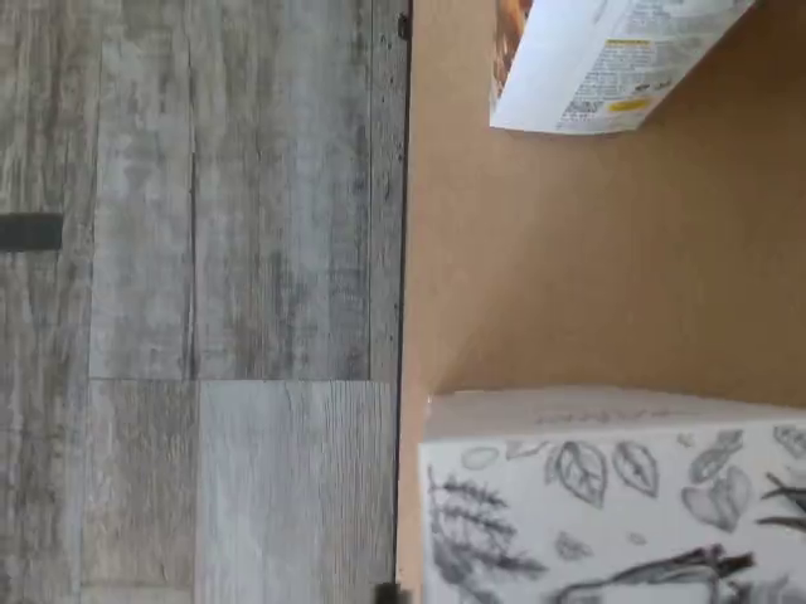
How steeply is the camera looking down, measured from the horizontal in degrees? 84°
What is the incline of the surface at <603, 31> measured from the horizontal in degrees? 89°
